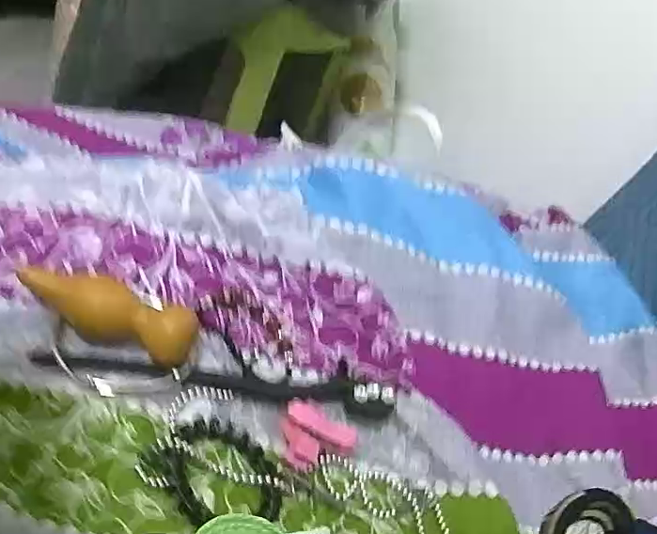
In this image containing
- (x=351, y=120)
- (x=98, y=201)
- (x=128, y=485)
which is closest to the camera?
(x=128, y=485)

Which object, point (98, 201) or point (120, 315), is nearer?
point (120, 315)

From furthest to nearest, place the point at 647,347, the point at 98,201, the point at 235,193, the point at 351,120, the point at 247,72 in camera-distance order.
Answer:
the point at 351,120
the point at 247,72
the point at 647,347
the point at 235,193
the point at 98,201

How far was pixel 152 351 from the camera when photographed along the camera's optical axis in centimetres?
24.0

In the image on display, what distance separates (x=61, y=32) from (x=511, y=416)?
43.77 inches

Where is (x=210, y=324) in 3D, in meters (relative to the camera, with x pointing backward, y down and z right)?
(-0.275, 0.028, -0.057)

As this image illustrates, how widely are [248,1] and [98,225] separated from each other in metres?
0.417

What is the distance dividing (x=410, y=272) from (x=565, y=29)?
435 mm

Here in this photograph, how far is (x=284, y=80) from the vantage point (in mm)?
730

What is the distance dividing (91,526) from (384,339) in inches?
7.02

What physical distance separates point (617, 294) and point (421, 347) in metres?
0.201

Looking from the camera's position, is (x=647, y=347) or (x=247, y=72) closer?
(x=647, y=347)

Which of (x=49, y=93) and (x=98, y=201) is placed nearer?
(x=98, y=201)

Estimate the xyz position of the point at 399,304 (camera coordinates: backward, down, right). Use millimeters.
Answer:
(-354, 22, 44)

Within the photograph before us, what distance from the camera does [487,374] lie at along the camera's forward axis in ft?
1.146

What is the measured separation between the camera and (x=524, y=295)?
37.9 cm

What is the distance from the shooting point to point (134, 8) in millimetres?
650

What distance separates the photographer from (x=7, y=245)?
256 mm

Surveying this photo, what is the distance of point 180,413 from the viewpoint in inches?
9.42

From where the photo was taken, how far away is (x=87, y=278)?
24.3 centimetres

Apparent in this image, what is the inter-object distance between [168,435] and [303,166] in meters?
0.232

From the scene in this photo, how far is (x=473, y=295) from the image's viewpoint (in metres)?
0.372

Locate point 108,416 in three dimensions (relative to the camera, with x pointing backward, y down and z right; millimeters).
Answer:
(-223, 61, -91)
